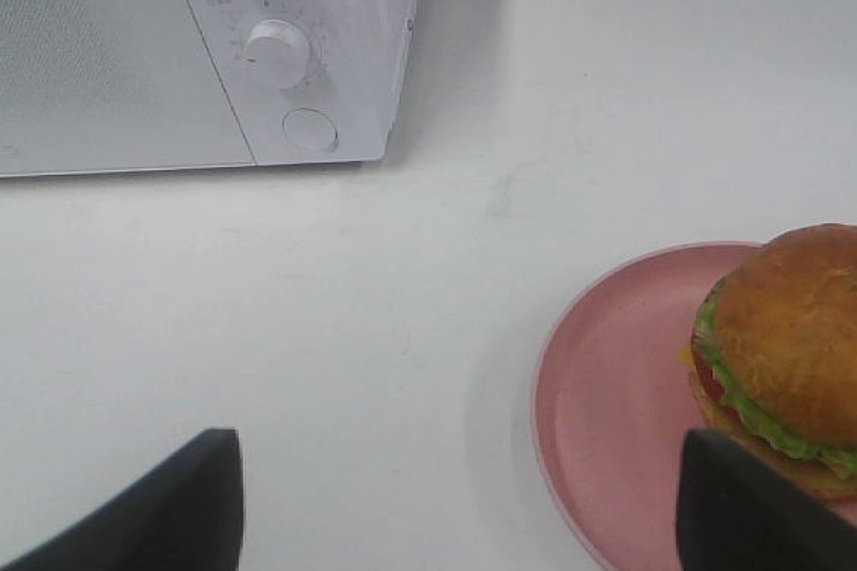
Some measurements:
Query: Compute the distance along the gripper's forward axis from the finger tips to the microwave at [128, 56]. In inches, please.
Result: 15.7 inches
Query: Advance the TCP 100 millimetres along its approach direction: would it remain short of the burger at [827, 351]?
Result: yes
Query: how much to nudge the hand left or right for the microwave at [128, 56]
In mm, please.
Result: left: 199 millimetres
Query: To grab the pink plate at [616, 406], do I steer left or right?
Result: right
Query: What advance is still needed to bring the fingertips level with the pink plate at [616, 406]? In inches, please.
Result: 9.2 inches
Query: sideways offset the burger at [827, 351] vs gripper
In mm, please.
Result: right: 136 millimetres
